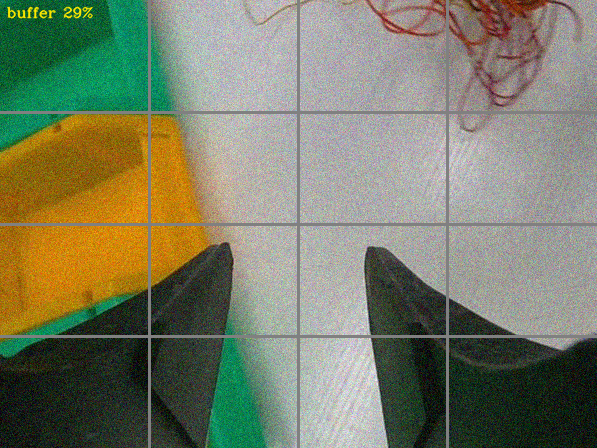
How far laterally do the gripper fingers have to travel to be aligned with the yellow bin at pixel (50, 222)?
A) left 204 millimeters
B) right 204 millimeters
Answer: A
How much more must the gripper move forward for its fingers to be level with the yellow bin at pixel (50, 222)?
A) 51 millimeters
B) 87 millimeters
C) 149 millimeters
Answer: C
